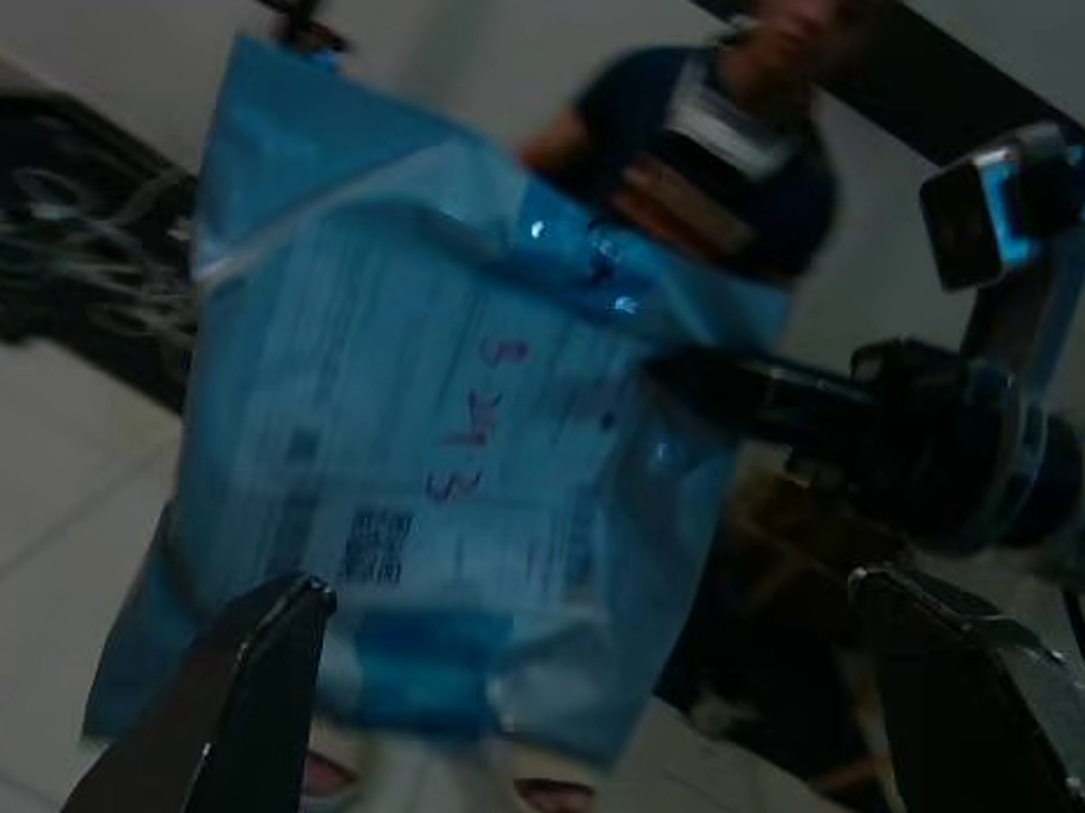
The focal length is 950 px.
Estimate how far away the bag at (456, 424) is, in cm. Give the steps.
Real size ≈ 15.6 cm
Edge pixels: (391, 726), (513, 162)
Size in pixels = sqrt((513 - 391)^2 + (726 - 162)^2) = 577 px
Depth = focal length * real size / size in pixels = 950 * 15.6 / 577 = 25.7 cm
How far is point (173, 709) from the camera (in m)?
0.078
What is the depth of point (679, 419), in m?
0.285
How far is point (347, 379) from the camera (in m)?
0.244
